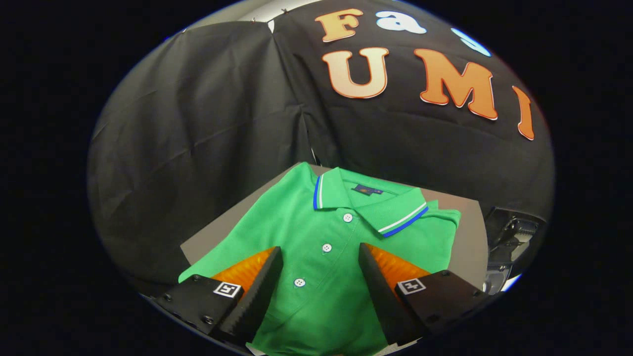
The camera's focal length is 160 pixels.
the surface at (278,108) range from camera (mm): 831
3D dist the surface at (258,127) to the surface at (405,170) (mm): 832
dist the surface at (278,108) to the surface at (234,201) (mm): 658
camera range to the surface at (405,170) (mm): 788
